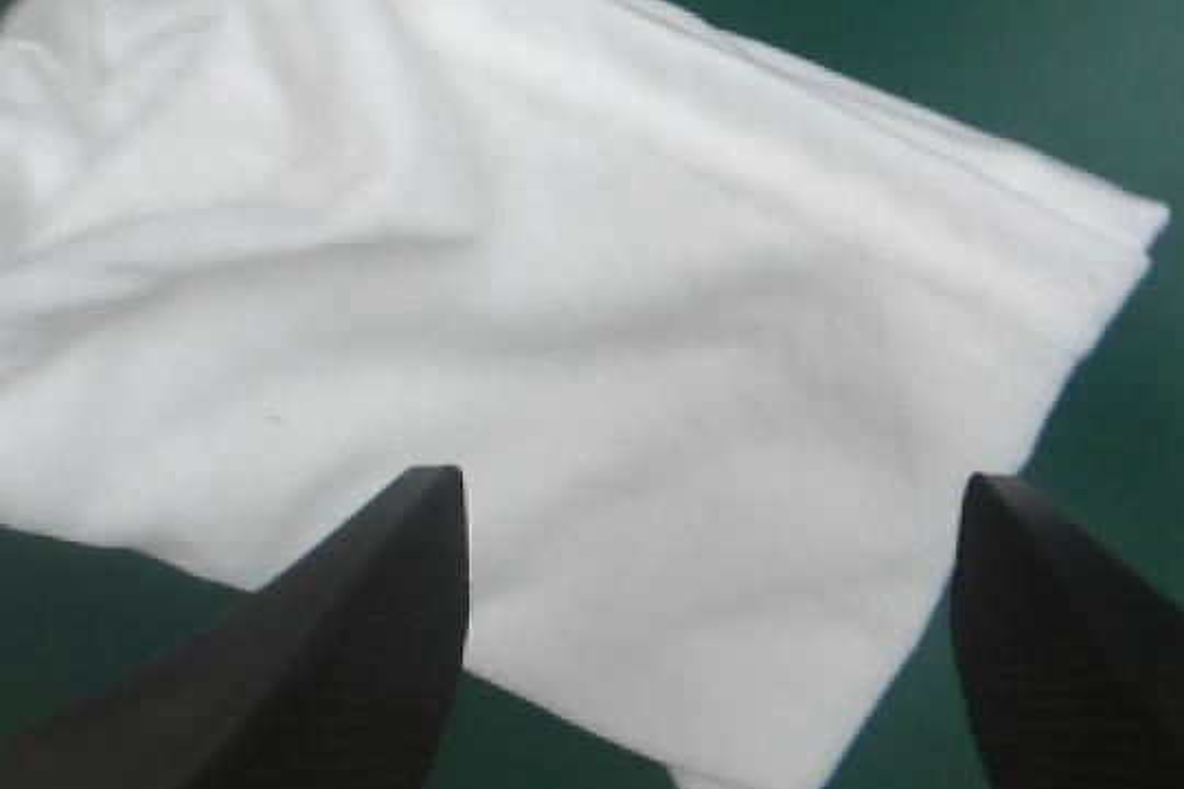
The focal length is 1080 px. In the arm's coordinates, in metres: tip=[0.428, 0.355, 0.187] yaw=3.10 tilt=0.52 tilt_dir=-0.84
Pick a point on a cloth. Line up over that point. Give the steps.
Cloth: pixel (378, 191)
Spot straight below the gripper: (883, 432)
Error right in the image: about -0.110 m
Error up in the image: about 0.046 m
Image right, in the arm's axes = (cos(yaw), sin(yaw)) = (cos(3.10), sin(3.10)) = (-0.999, 0.042)
Image up, in the arm's axes = (-sin(yaw), cos(yaw)) = (-0.042, -0.999)
Move = error right * image right + error up * image up = -0.110 * (-0.999, 0.042) + 0.046 * (-0.042, -0.999) = (0.108, -0.051) m
New position = tip + move = (0.428, 0.355) + (0.108, -0.051) = (0.536, 0.304) m
Distance to move = sqrt(0.108^2 + (-0.051)^2) = 0.119 m
Lined up already (within 0.02 m)? 0.119 >= 0.02, so no
